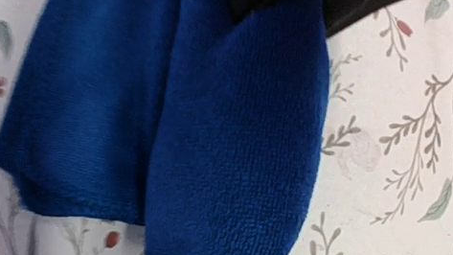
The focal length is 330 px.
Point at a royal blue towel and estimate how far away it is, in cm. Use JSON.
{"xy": [235, 155], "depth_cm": 8.3}
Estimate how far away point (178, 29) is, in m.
0.111
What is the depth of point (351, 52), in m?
0.137
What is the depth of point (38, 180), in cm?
13.2
